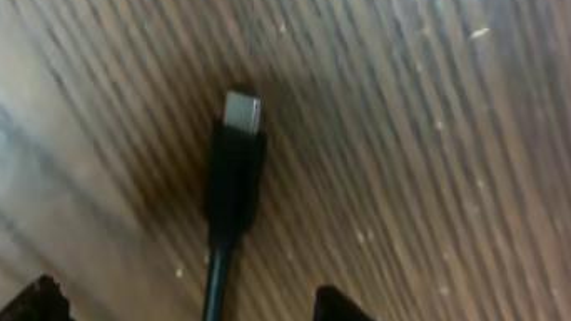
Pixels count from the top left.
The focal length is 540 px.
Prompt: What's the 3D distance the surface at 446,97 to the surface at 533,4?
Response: approximately 2.4 centimeters

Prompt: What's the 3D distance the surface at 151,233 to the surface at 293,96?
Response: approximately 4.4 centimeters

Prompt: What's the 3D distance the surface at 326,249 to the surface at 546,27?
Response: approximately 6.4 centimeters

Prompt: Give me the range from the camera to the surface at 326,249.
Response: approximately 12.8 centimeters

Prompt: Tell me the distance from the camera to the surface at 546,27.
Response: approximately 11.4 centimeters

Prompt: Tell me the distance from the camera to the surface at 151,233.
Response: approximately 12.1 centimeters

